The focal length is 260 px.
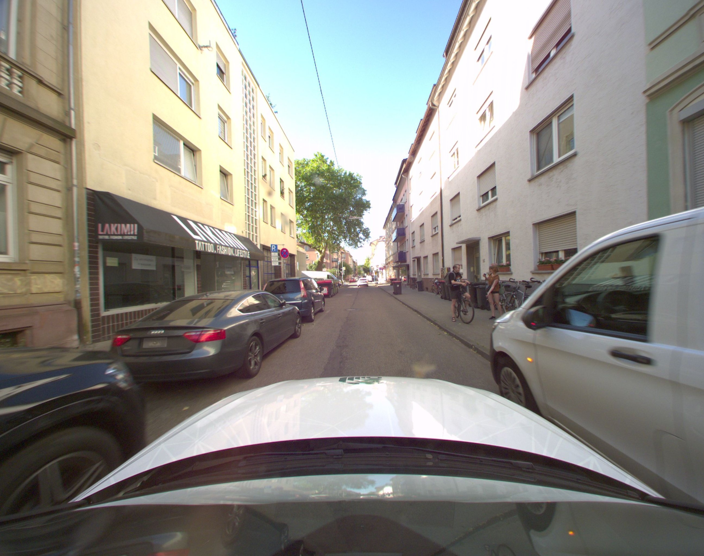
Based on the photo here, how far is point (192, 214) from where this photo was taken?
995 cm

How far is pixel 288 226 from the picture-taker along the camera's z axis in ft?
75.3

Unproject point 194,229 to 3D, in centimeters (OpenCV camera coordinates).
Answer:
(-547, -157, 885)

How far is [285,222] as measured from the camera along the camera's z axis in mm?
22122

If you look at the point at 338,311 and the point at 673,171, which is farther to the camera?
the point at 338,311

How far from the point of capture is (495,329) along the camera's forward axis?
9.98 ft

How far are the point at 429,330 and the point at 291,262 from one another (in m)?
19.8

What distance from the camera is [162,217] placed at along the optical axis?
7.61 metres

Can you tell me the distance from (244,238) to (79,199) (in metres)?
7.55

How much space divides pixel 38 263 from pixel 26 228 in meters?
0.69

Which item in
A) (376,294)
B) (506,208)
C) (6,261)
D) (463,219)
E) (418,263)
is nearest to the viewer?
(6,261)

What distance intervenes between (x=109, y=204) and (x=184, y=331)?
5.34 metres

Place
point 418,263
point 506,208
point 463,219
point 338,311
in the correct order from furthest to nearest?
point 418,263
point 463,219
point 338,311
point 506,208

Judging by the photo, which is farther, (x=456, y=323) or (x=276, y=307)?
(x=456, y=323)

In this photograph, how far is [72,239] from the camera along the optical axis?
230 inches

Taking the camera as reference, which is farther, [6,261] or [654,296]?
[6,261]

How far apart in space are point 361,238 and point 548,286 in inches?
1850

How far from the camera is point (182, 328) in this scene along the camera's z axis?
3.51 metres

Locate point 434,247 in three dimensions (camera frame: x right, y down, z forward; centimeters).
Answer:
(550, -204, 1856)

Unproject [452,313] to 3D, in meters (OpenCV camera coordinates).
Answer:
(3.07, 1.18, 8.47)

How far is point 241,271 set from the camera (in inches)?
544

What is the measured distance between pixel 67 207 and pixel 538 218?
11729 mm

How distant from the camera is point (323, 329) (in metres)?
7.90
